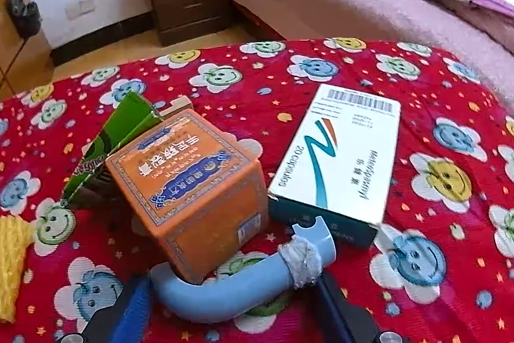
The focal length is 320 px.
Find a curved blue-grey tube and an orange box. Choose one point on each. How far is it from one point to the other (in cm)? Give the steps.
Curved blue-grey tube: pixel (222, 300), depth ≈ 10.5 cm
Orange box: pixel (197, 190), depth ≈ 10.2 cm
Difference across the image ≈ 3.9 cm
Depth difference = 10.5 - 10.2 = 0.3 cm
Straight-line distance = sqrt(difference across the image^2 + depth difference^2) = sqrt(3.9^2 + 0.3^2) = 3.9 cm
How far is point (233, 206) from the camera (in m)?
0.110
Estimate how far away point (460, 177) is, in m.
0.141
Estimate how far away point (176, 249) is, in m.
0.104
